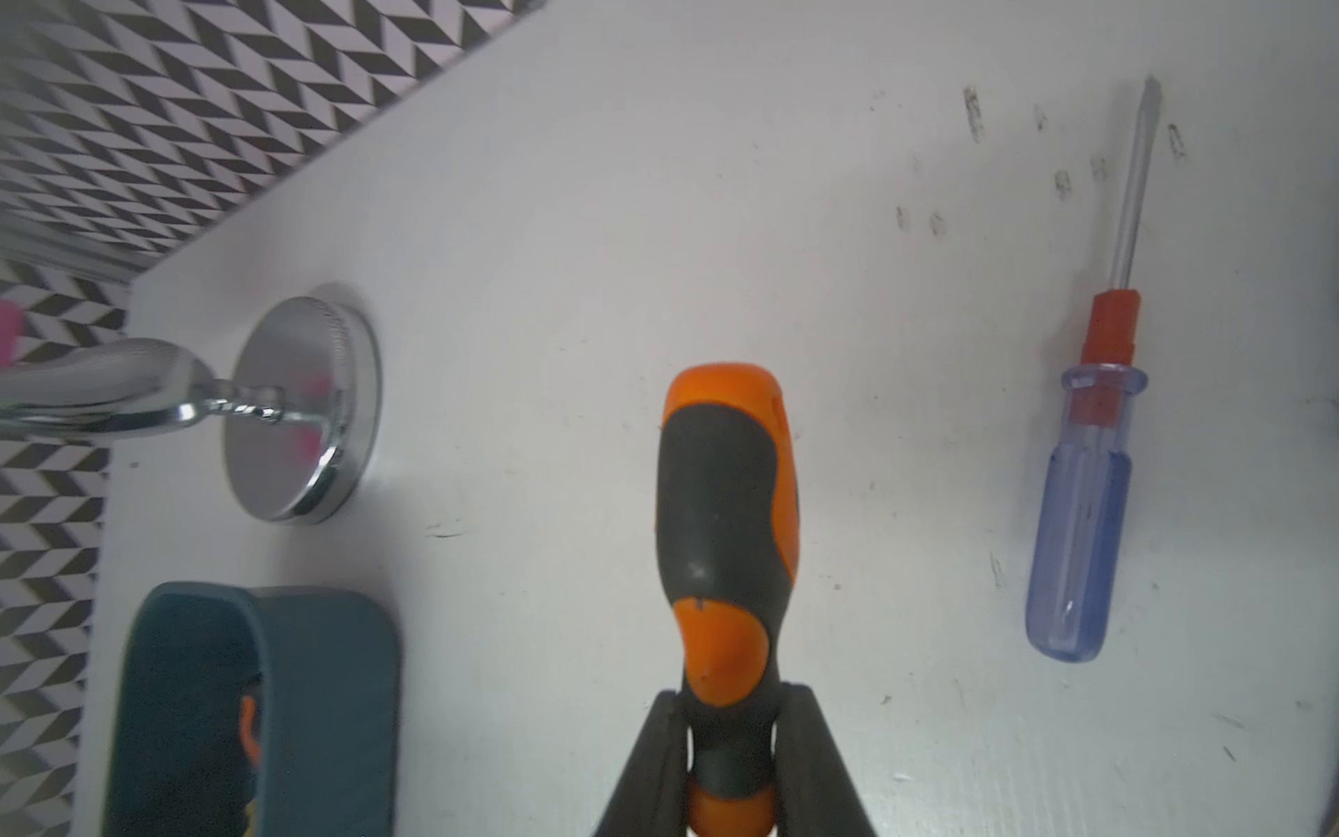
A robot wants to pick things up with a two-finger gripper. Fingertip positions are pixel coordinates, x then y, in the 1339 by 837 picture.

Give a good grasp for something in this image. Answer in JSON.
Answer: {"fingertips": [[1005, 462], [1160, 489]]}

